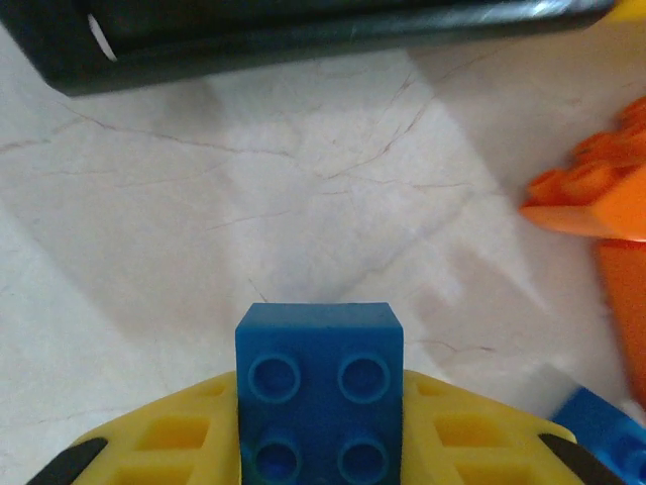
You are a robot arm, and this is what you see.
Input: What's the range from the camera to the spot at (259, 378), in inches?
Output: 2.9 in
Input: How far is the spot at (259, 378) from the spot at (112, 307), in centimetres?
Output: 6.7 cm
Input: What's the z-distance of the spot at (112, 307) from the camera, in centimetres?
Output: 11.7 cm
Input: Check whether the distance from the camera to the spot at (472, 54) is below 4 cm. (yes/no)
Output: No
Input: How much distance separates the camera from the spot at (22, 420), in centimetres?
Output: 11.9 cm
